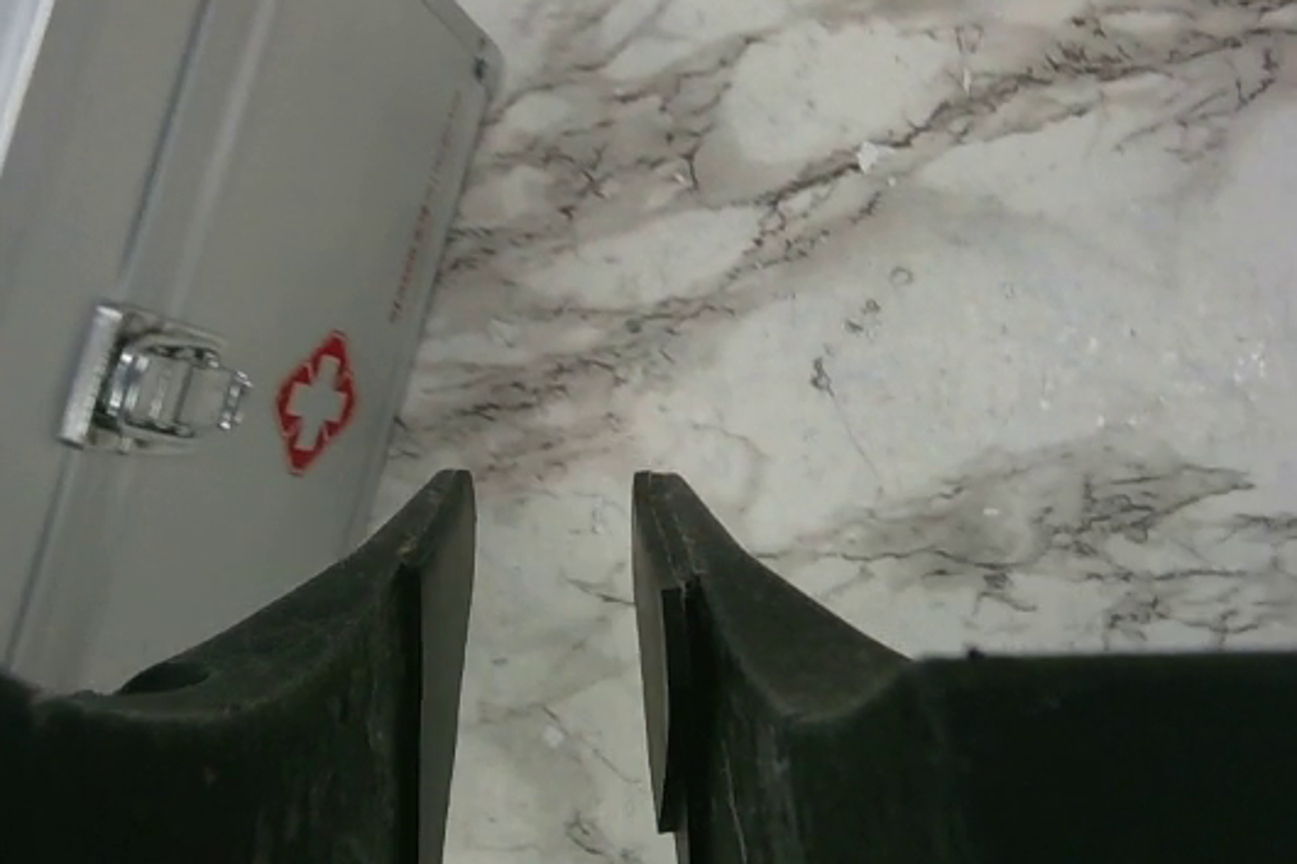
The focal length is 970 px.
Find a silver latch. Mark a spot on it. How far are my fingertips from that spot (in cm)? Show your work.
Where the fingertips would meet: at (552, 490), depth: about 14.9 cm
Silver latch: at (155, 385), depth: about 19.6 cm
Ahead = object depth - fingertip depth = 19.6 - 14.9 = 4.7 cm
Right of the fingertips: about -8.3 cm
Down from the fingertips: about -1.5 cm
Distance = sqrt(ahead^2 + right^2 + down^2) = sqrt(4.7^2 + (-8.3)^2 + (-1.5)^2) = 9.7 cm
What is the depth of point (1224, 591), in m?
0.24
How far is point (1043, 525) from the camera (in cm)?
25.4
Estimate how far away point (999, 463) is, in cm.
25.9
